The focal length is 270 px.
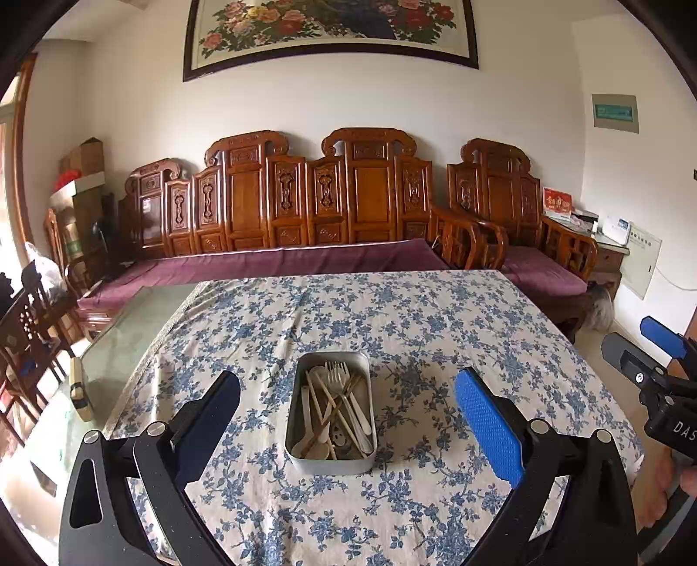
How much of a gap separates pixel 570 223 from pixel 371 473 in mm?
1906

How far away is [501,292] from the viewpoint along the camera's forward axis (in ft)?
2.45

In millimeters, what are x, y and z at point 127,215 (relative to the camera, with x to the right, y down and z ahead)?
(-1547, -570, 1342)

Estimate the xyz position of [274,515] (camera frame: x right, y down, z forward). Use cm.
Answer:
(-9.7, 28.9, 25.4)

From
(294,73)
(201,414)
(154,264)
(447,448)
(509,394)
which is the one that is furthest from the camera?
(154,264)

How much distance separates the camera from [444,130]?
4.218ft

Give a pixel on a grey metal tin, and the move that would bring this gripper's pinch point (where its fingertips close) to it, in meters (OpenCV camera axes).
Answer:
(305, 453), offset (-0.061, 0.191, 0.203)

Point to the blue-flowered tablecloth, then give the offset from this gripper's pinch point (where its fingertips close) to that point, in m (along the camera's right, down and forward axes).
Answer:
(414, 322), offset (0.160, 0.029, 0.499)

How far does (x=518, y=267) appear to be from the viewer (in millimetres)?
1105

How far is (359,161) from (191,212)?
1.04m

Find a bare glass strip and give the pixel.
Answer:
[131, 331]

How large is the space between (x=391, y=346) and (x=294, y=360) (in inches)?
8.10

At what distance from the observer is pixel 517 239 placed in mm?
1444

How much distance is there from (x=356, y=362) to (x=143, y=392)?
0.46m

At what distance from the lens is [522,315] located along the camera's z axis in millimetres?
633

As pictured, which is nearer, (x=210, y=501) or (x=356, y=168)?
(x=210, y=501)

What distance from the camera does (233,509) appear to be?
0.25m

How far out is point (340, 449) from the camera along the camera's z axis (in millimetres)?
349

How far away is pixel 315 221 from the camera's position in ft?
4.67

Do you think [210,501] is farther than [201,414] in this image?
Yes
